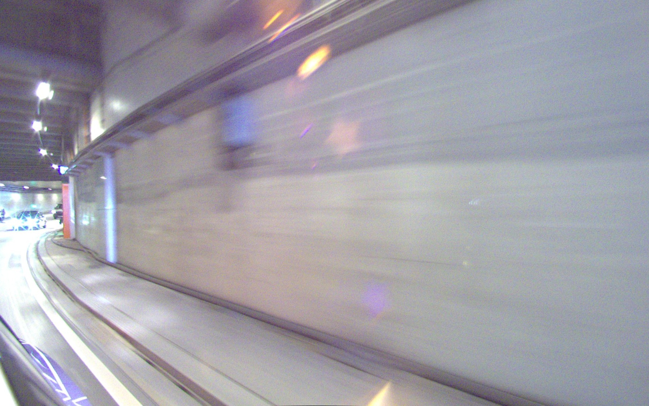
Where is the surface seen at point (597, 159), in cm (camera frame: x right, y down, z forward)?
(169, -25, 205)

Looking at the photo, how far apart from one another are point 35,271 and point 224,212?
23.2 feet

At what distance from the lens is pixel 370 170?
3.12 meters

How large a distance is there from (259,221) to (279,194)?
0.50m

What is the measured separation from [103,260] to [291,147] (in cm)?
773

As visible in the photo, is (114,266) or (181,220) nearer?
(181,220)

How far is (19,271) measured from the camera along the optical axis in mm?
8515

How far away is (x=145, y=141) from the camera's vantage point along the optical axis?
6.94m

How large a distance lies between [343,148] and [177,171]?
366 centimetres

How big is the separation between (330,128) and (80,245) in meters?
14.3

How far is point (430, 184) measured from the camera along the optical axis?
8.94 ft

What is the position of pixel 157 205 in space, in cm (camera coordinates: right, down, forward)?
(-312, 7, 647)

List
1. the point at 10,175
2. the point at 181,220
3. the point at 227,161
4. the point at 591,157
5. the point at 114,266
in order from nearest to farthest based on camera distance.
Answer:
the point at 591,157 < the point at 227,161 < the point at 181,220 < the point at 114,266 < the point at 10,175

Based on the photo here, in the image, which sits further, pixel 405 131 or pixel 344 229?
pixel 344 229

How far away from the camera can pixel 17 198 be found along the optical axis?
52.6 meters

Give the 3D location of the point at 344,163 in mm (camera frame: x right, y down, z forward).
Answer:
(245, -365, 3315)

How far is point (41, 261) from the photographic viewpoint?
393 inches

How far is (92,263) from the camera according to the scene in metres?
8.91

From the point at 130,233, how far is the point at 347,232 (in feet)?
21.1

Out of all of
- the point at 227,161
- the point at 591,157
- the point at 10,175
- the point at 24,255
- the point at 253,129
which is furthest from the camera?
the point at 10,175

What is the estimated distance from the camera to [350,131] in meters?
3.27

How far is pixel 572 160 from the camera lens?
212 centimetres

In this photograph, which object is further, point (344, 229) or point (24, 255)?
point (24, 255)
